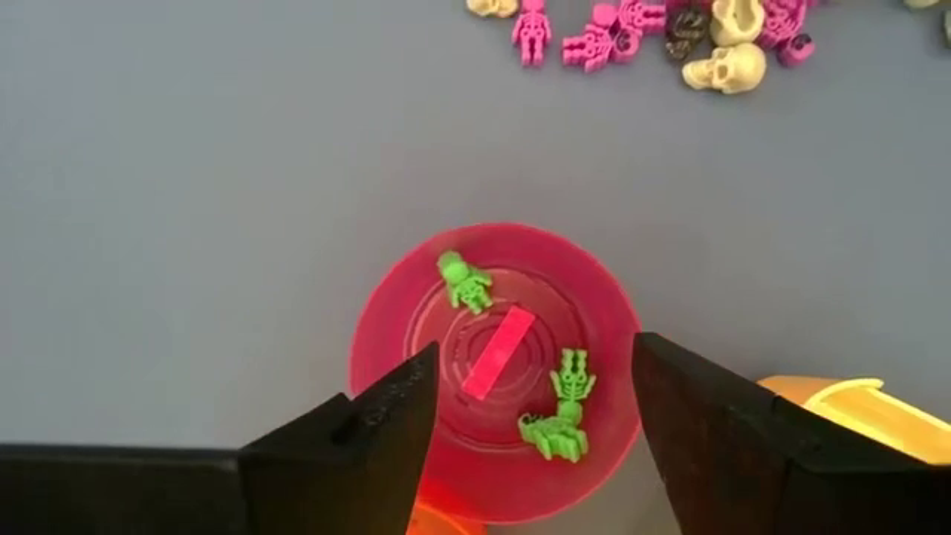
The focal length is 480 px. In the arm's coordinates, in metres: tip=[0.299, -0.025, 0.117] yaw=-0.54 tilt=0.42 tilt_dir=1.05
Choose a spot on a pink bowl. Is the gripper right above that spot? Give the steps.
Pink bowl: at (498, 370)
Going straight down, the gripper lands at: (504, 330)
Offset right in the picture ~ -0.003 m
Offset up in the picture ~ -0.019 m
Picture right, in the arm's axes = (cos(yaw), sin(yaw)) = (cos(-0.54), sin(-0.54)) = (0.858, -0.514)
Picture up, in the arm's axes = (-sin(yaw), cos(yaw)) = (0.514, 0.858)
Move = offset right * picture right + offset up * picture up = -0.003 * (0.858, -0.514) + (-0.019) * (0.514, 0.858) = (-0.012, -0.015) m
Goal = tip + move = (0.299, -0.025) + (-0.012, -0.015) = (0.287, -0.040) m
Distance to move = sqrt((-0.012)**2 + (-0.015)**2) = 0.019 m
Lined up (within 0.02 m)? 0.019 < 0.02, so yes
